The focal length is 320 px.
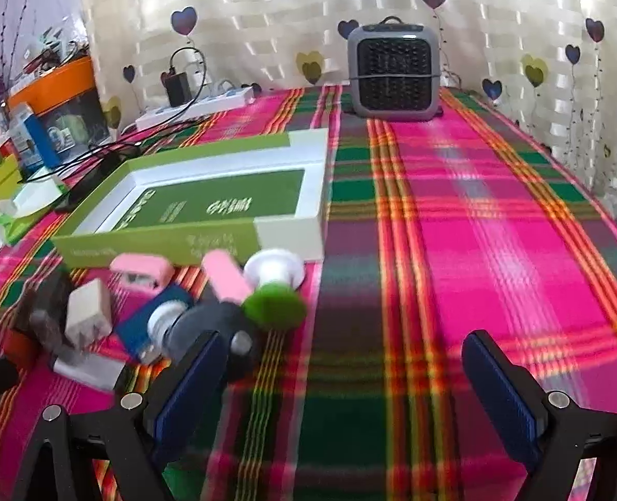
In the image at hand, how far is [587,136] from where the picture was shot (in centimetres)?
52.8

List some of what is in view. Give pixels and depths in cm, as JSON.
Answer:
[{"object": "white plug adapter", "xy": [88, 314], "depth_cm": 16.3}, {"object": "grey mini heater", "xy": [393, 73], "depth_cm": 33.8}]

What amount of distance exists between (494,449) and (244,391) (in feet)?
0.381

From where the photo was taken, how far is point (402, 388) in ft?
0.426

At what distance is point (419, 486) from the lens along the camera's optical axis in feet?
0.309

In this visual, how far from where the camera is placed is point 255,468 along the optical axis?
11.0cm

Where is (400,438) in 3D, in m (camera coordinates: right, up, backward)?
(0.036, -0.079, -0.112)

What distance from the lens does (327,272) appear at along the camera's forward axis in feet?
0.633

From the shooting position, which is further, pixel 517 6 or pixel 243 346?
pixel 517 6

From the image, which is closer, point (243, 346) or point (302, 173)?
point (243, 346)

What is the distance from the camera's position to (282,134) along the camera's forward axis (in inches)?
11.40

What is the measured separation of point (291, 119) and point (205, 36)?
1.116 feet

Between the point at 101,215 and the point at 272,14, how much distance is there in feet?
1.637

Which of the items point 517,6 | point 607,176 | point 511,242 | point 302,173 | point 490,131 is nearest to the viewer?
point 511,242

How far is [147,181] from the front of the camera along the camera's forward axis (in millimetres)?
333

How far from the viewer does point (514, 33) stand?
43.5cm

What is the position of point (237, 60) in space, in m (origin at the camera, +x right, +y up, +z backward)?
(-0.158, 0.396, -0.572)

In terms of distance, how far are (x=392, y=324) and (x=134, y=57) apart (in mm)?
779
